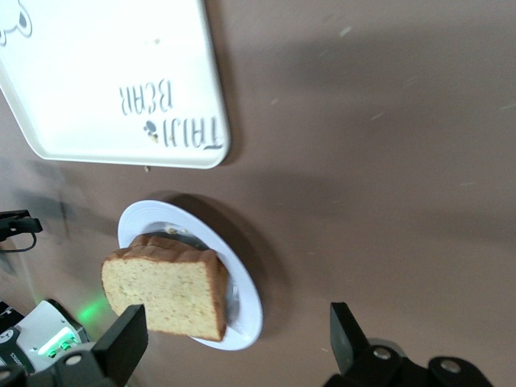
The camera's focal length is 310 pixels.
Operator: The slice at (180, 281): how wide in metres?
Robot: About 0.147 meters.
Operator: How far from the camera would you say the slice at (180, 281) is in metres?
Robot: About 0.333 meters.
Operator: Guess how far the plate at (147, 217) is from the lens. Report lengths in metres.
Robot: About 0.367 meters.
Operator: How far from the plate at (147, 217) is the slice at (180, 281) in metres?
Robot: About 0.088 meters.
